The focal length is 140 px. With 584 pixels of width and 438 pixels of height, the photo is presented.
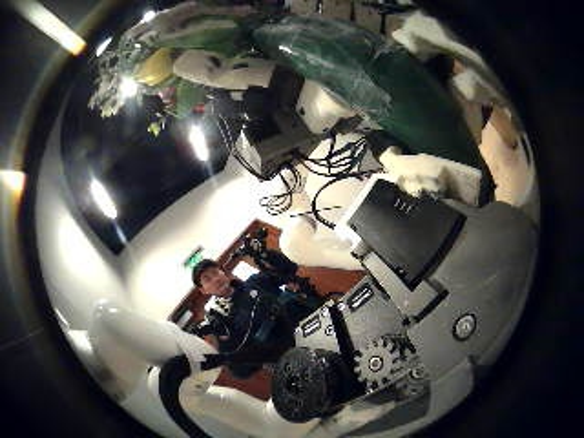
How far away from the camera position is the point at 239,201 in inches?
77.68

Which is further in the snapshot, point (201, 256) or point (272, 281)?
point (201, 256)

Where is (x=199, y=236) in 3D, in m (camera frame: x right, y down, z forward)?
(-1.104, 0.261, 1.538)

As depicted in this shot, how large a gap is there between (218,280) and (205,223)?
128.4 centimetres

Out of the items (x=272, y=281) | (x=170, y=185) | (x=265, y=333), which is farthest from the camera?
(x=170, y=185)

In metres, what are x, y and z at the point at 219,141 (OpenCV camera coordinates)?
(-1.293, -1.407, 2.261)

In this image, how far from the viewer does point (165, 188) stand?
5.456 ft

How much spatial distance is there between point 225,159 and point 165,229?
1.725 m

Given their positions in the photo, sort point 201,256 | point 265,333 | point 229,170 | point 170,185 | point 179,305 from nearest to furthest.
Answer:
1. point 265,333
2. point 179,305
3. point 201,256
4. point 170,185
5. point 229,170

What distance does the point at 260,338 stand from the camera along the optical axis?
0.484 metres

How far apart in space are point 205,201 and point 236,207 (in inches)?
20.74

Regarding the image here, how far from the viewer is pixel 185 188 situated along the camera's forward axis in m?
1.973

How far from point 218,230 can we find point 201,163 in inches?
54.64

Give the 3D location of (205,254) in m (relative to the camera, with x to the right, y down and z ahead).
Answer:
(-0.947, 0.448, 1.403)

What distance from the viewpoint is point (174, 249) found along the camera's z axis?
4.481ft

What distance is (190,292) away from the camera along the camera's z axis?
42.08 inches

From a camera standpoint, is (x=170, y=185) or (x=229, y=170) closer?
(x=170, y=185)

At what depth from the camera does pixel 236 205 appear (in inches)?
75.47

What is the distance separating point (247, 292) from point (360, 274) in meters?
1.348

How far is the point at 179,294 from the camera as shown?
1.067 meters

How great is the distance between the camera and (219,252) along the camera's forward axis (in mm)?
1452

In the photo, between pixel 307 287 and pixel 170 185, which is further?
pixel 170 185

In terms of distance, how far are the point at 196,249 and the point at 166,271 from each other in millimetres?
459
